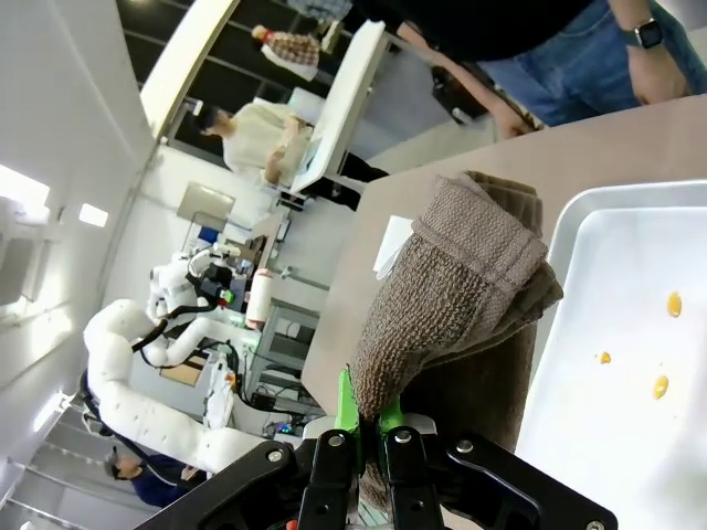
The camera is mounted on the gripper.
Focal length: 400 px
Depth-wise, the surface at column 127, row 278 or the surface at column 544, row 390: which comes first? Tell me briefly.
The surface at column 544, row 390, I think.
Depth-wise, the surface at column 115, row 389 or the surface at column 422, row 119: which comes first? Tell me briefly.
The surface at column 115, row 389, I think.
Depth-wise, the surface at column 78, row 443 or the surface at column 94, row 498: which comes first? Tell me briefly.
The surface at column 94, row 498, I think.
